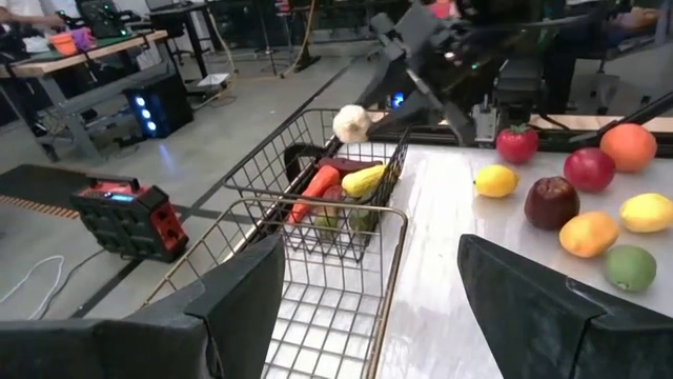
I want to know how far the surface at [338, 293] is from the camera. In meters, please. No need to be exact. 0.45 m.
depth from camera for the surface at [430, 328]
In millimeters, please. 387 mm.
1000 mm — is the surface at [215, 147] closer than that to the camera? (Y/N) N.
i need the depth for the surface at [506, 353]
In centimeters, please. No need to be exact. 8 cm.
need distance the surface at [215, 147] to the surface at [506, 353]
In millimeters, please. 3234 mm.
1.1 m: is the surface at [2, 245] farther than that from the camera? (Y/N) Y.
